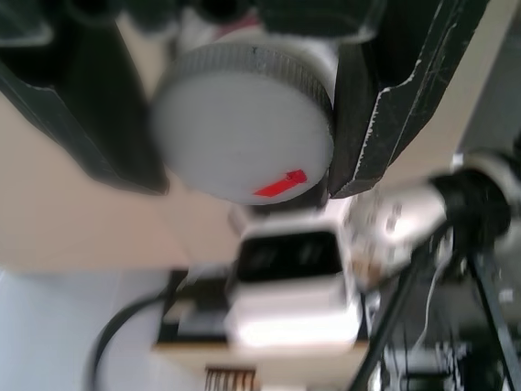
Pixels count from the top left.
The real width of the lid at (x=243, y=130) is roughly 4.4 centimeters.
